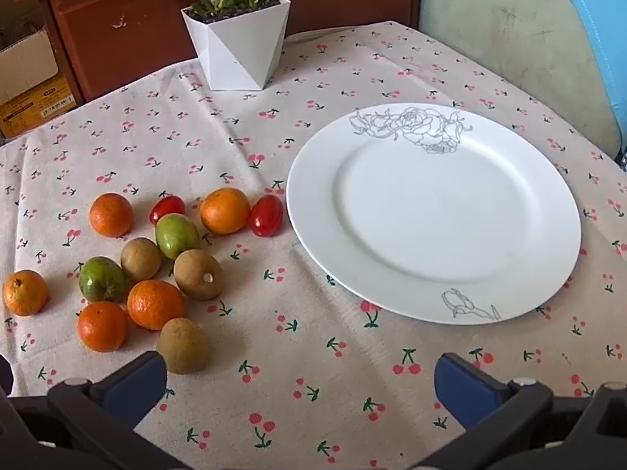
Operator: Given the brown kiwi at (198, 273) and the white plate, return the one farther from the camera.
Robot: the white plate
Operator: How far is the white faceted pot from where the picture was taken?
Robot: 14.0 inches
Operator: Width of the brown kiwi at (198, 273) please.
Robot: 1.1 inches
